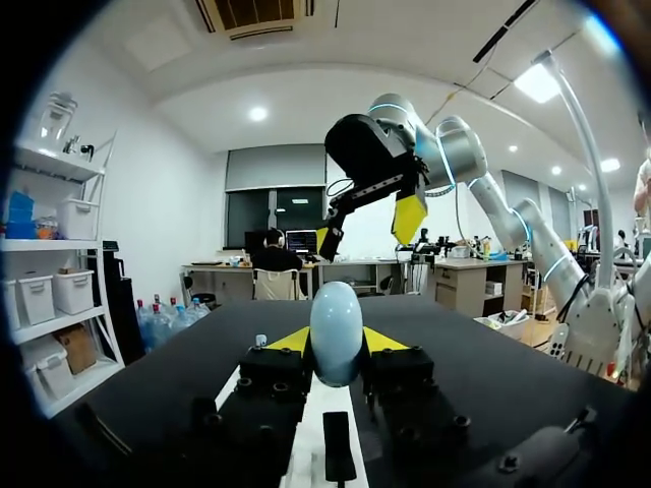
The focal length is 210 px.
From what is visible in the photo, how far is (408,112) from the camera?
1.005ft

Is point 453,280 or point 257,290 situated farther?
point 257,290

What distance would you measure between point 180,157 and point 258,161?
123.5 centimetres

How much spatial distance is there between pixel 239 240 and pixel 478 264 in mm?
3063

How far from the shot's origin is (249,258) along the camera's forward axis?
2.427 metres

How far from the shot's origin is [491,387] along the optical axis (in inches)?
6.82

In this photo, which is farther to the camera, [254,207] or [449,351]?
[254,207]

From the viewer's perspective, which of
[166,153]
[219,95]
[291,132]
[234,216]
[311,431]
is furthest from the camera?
[234,216]

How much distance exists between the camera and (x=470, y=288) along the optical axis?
1.616 metres

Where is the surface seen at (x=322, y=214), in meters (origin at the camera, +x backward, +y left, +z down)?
(-3.068, 0.182, -0.495)

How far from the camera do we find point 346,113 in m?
2.118

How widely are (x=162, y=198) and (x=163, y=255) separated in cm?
63.5

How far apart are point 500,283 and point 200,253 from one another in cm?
373.6

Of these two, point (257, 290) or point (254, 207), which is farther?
point (254, 207)

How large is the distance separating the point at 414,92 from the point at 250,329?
2302 millimetres

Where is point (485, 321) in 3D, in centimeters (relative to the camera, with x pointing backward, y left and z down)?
(-143.2, -129.0, 63.2)

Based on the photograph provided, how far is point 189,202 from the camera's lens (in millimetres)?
2334

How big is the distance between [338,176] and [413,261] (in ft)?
5.266

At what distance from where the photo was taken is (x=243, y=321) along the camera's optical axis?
0.476 m

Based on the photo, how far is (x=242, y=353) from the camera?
31.5 cm

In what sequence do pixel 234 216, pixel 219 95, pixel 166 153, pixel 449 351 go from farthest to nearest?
1. pixel 234 216
2. pixel 166 153
3. pixel 219 95
4. pixel 449 351

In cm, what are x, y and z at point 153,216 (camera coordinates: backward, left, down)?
(-162.7, 191.8, -33.9)

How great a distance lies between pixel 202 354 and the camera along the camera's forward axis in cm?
28.6
